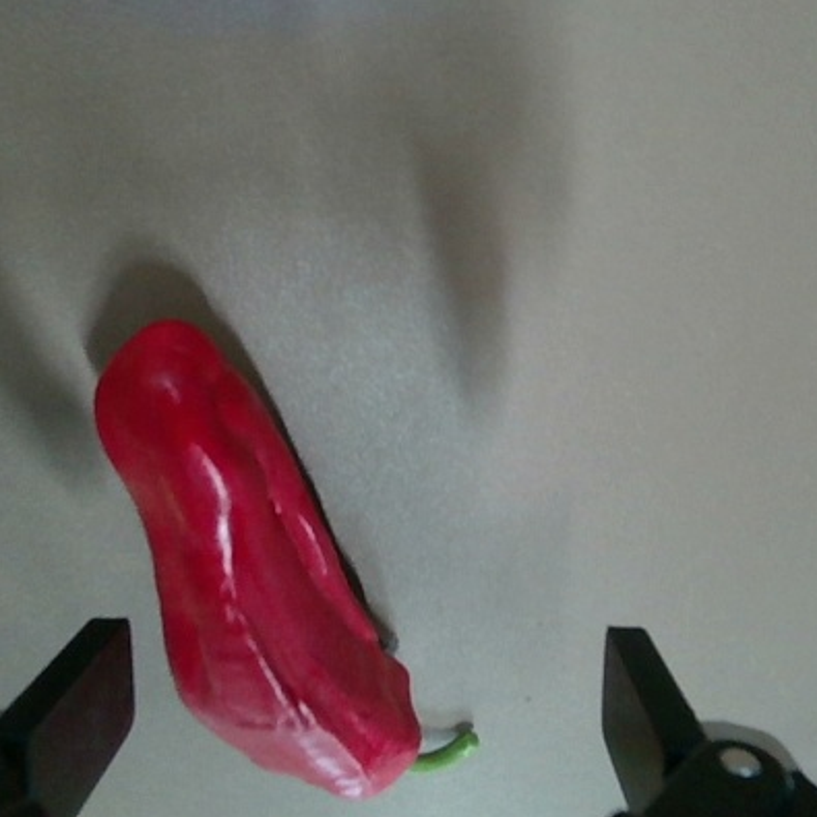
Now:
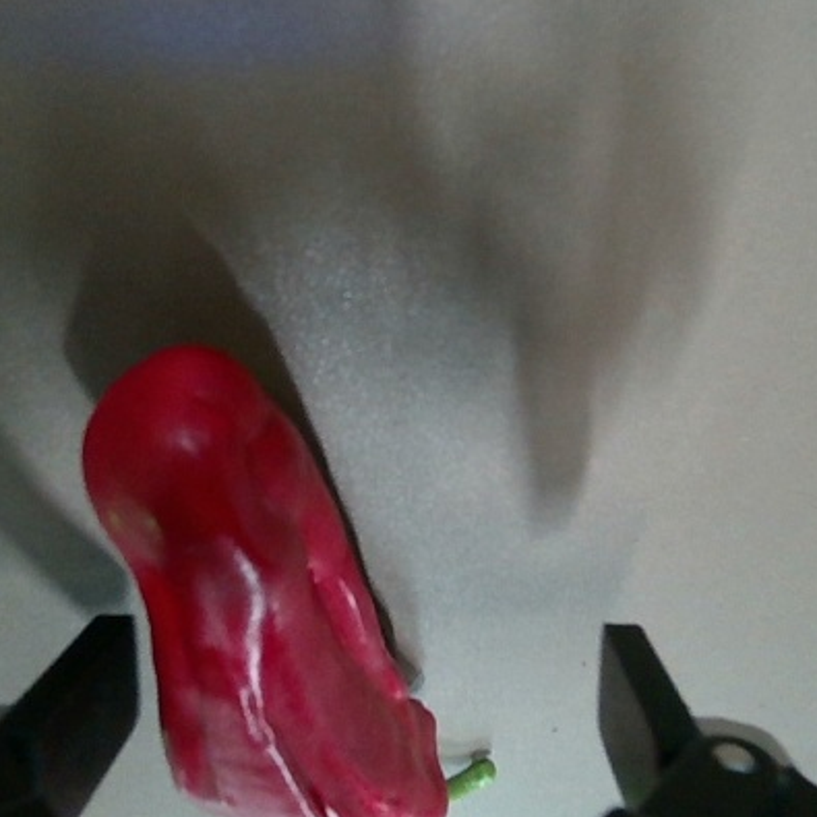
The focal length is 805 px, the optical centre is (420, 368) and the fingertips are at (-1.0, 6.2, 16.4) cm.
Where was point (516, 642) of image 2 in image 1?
[474, 602]
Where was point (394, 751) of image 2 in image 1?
[362, 675]
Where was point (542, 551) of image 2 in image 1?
[482, 510]
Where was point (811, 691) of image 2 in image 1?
[766, 658]
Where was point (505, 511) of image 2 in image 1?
[443, 471]
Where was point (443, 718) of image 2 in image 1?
[420, 681]
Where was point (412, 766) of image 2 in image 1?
[382, 695]
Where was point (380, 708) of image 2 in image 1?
[348, 637]
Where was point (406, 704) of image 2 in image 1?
[375, 646]
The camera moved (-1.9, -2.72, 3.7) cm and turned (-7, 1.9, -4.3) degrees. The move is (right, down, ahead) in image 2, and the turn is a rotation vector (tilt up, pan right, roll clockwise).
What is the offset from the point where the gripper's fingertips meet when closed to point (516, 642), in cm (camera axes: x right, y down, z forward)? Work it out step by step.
Same point in image 1: (474, 602)
Lens distortion: small
Without the rotation = (474, 602) rotated by (7, -1.9, 4.3) degrees = (433, 501)
Shift in y = 501 - 642 = -141 px
Pixels from centre = 501 - 368 = 133 px
Depth = (focal length × move down - pixels from centre × move ahead) / shift = (805 × (-2.72) - 133 × 3.7) / (-141) = (-2189.6 - 492.1) / (-141) = -2681.7 / (-141) = 19.0 cm
Right of the camera = (x - centre x) × depth / focal length = (516 - 420) × 19.0 / 805 = 2.3 cm
Down from the camera = (y - centre y) × depth / focal length = (642 - 368) × 19.0 / 805 = 6.5 cm
From the fingertips = (right, down, depth) - fingertips = (2.3, 6.5, 19.0) - (-1.0, 6.2, 16.4) = (3.3, 0.3, 2.6) cm
Between the fingers? no
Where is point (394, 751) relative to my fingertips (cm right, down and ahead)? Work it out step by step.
Same point in image 1: (362, 675)
Lens distortion: small
Without the rotation = (362, 675) rotated by (7, -1.9, 4.3) degrees = (319, 562)
Shift in y = 562 - 751 = -189 px
Pixels from centre = 562 - 368 = 194 px
Depth = (focal length × move down - pixels from centre × move ahead) / shift = (805 × (-2.72) - 194 × 3.7) / (-189) = (-2189.6 - 717.8) / (-189) = -2907.4 / (-189) = 15.4 cm
Right of the camera = (x - centre x) × depth / focal length = (394 - 420) × 15.4 / 805 = -0.5 cm
Down from the camera = (y - centre y) × depth / focal length = (751 - 368) × 15.4 / 805 = 7.3 cm
From the fingertips = (right, down, depth) - fingertips = (-0.5, 7.3, 15.4) - (-1.0, 6.2, 16.4) = (0.5, 1.1, -1.0) cm
Between the fingers? maybe
